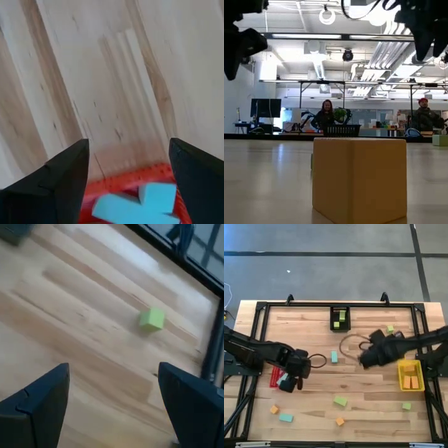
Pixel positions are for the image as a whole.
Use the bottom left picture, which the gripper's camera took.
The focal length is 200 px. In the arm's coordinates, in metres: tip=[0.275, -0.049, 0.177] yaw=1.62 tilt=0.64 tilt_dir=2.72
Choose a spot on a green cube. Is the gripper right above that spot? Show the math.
Green cube: at (152, 319)
Going straight down, the gripper lands at: (61, 375)
Gap right in the picture ≈ 0.141 m
Gap up in the picture ≈ 0.090 m
Picture right, in the arm's axes = (cos(yaw), sin(yaw)) = (cos(1.62), sin(1.62)) = (-0.049, 0.999)
Picture up, in the arm's axes = (-sin(yaw), cos(yaw)) = (-0.999, -0.049)
Move = gap right · picture right + gap up · picture up = 0.141 · (-0.049, 0.999) + 0.090 · (-0.999, -0.049) = (-0.097, 0.136) m
Goal = tip + move = (0.275, -0.049) + (-0.097, 0.136) = (0.178, 0.087) m
Length of the move = √((-0.097)² + 0.136²) = 0.167 m
Lined up (within 0.02 m)? 0.167 ≥ 0.02, so no
